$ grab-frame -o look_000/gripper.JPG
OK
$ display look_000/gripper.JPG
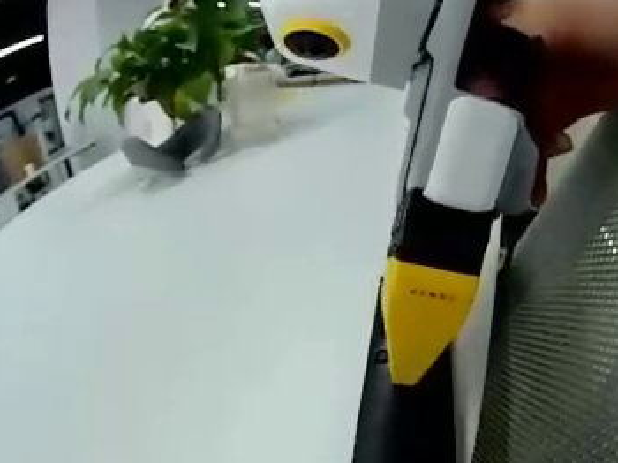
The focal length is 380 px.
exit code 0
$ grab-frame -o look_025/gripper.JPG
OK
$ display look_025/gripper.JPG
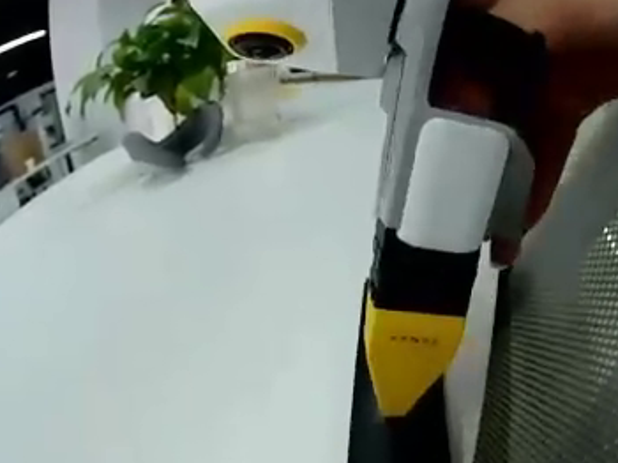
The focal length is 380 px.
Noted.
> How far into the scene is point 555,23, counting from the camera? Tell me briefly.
Its depth is about 3 inches.
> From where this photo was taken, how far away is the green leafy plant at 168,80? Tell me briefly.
I'd estimate 23 inches.
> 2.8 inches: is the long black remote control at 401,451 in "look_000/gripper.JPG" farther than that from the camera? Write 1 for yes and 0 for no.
1
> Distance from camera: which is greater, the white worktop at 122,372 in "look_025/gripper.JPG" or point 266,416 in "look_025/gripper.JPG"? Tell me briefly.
The white worktop at 122,372 in "look_025/gripper.JPG" is further away.
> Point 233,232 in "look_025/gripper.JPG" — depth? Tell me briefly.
13 inches from the camera.
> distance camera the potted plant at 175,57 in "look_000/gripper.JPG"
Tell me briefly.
Depth: 22 inches.
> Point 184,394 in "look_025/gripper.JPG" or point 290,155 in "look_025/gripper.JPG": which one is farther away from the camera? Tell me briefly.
Point 290,155 in "look_025/gripper.JPG" is the farther one.
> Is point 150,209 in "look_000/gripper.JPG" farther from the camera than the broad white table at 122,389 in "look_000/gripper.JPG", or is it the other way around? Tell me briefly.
Point 150,209 in "look_000/gripper.JPG".
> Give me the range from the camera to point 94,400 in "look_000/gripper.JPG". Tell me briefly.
Around 7 inches.
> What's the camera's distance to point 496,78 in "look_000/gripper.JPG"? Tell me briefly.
It's 4 inches away.
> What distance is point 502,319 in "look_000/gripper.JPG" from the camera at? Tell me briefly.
7 inches from the camera.
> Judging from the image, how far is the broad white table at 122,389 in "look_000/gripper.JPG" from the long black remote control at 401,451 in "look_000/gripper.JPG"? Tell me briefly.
It comes to 7 inches.
